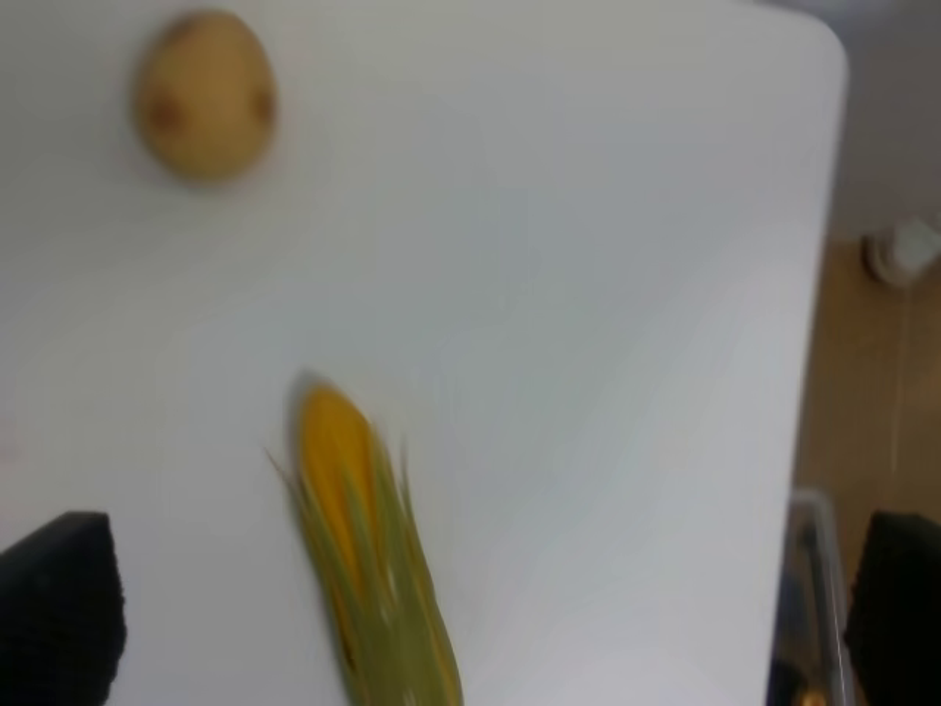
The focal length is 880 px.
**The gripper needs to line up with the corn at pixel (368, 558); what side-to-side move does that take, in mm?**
Left 47 millimetres

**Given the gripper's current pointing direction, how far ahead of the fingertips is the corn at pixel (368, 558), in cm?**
22.9 centimetres

